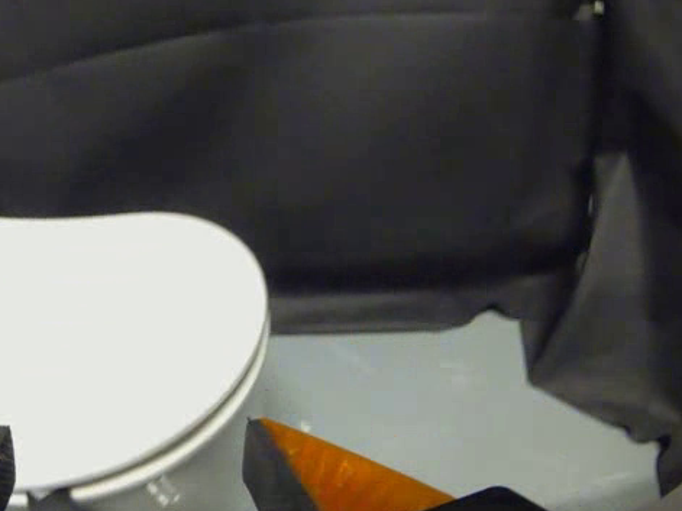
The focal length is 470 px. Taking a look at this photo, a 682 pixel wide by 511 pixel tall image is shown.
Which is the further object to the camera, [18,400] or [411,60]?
[411,60]

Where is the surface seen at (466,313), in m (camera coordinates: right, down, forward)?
(0.219, 0.107, 0.778)

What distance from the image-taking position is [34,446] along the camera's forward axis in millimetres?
197

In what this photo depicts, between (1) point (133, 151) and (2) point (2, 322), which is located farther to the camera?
(1) point (133, 151)

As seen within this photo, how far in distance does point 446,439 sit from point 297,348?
292 mm

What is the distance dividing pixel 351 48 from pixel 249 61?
0.141 m

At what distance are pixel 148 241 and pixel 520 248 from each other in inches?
25.88

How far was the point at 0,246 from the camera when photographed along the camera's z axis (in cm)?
38.0

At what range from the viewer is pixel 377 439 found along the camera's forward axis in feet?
1.897

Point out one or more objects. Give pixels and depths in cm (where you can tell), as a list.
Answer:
- closed toilet lid [58,333]: 28.0 cm
- bowl [188,507]

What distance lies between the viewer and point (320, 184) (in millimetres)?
708

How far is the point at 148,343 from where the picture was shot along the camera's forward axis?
27.4 centimetres

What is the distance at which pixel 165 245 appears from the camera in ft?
1.205

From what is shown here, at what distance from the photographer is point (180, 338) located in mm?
279

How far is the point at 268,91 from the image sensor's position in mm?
614

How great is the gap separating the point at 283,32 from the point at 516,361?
61.5 centimetres

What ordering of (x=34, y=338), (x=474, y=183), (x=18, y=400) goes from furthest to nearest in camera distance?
(x=474, y=183) → (x=34, y=338) → (x=18, y=400)

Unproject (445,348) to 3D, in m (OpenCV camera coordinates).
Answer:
(0.169, 0.155, 0.708)
